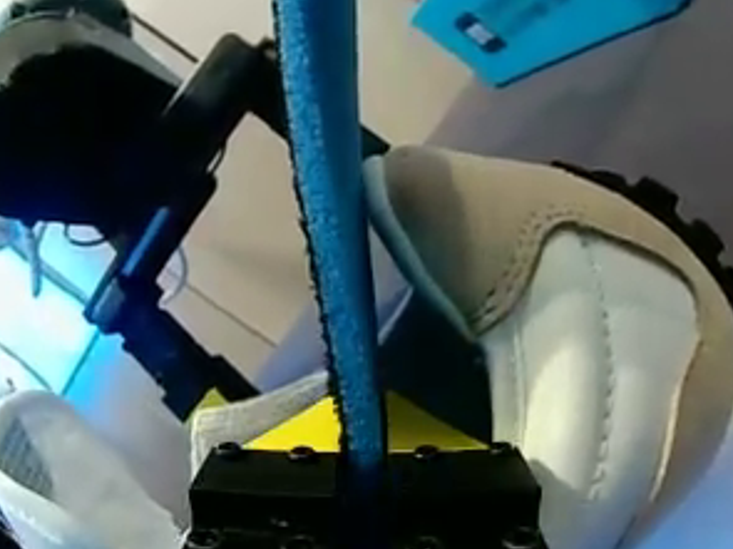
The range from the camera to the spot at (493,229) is 10.9 centimetres.
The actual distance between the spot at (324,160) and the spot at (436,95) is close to 179.5 centimetres.
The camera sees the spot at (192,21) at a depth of 146.4 centimetres.
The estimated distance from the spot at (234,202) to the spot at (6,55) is 165.4 centimetres.
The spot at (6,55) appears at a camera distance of 11.9 centimetres.
